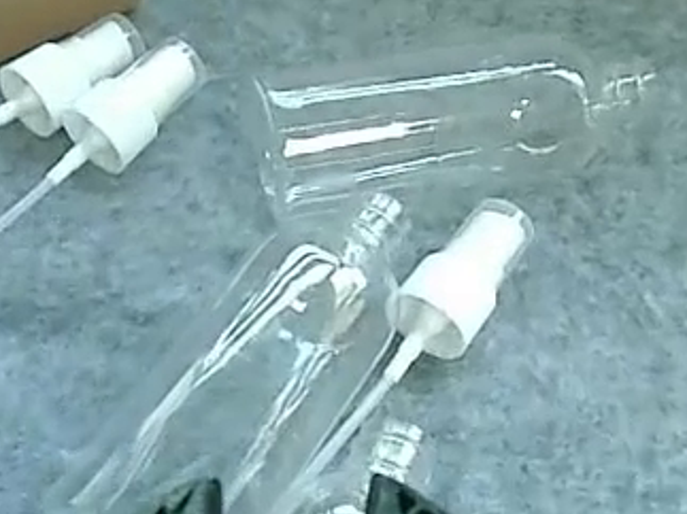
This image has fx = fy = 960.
Question: What is the true length of the bottle located at (507, 115), not its size in pixels? Round it.
Answer: approx. 12 centimeters

